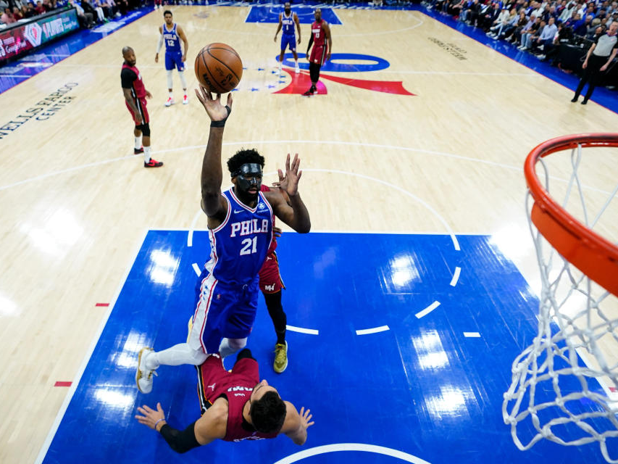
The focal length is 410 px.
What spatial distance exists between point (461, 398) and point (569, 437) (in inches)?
32.4

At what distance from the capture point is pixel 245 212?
9.27 feet

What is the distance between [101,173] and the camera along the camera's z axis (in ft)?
21.3

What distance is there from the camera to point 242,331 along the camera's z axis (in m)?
3.05

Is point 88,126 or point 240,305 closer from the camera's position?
point 240,305

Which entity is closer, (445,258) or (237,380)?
(237,380)

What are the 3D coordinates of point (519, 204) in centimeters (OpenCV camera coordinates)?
(310, -40, 600)

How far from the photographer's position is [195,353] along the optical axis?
119 inches

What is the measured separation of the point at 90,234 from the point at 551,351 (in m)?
5.04

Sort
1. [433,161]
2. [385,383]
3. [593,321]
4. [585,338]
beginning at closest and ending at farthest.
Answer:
[585,338], [385,383], [593,321], [433,161]

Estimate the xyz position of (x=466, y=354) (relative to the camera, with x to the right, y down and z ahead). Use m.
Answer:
(1.49, 1.15, 3.84)

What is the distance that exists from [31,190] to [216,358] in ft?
15.3

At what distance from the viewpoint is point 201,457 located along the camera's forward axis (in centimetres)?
306

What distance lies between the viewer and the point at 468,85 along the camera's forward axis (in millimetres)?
10980

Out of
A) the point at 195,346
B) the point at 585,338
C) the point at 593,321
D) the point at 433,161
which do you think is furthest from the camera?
the point at 433,161

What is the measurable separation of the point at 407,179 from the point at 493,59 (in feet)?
31.8

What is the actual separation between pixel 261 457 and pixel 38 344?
2362 millimetres

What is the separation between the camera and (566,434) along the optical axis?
3.20m

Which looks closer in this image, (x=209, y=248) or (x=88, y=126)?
(x=209, y=248)

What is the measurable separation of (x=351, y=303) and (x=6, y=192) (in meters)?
5.16

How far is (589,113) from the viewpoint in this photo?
9287 millimetres

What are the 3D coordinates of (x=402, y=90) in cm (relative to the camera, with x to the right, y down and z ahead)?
(239, -362, 1047)

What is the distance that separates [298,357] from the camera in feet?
12.4
